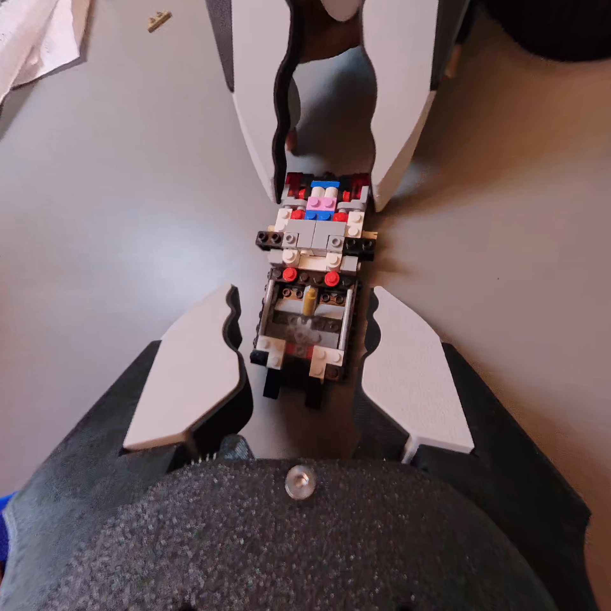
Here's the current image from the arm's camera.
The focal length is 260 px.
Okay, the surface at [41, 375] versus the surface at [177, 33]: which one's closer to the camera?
the surface at [41, 375]
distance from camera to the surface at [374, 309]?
11cm
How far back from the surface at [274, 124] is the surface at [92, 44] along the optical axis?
12cm
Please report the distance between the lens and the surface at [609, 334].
12cm
